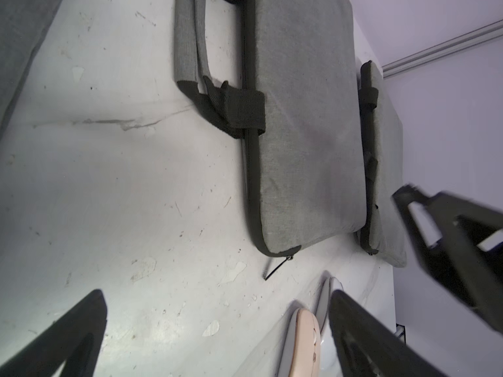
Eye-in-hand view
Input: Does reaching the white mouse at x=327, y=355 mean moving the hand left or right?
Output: right
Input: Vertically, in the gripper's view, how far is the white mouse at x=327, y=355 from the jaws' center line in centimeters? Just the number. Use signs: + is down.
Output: 24.5
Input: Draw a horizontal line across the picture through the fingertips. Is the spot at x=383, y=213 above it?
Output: Yep
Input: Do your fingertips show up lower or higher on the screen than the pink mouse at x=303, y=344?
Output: Higher
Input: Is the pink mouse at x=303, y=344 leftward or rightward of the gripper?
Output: right
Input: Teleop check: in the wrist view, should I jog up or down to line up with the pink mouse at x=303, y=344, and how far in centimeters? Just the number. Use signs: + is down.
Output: 17.8
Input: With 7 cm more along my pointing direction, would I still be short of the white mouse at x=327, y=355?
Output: Yep
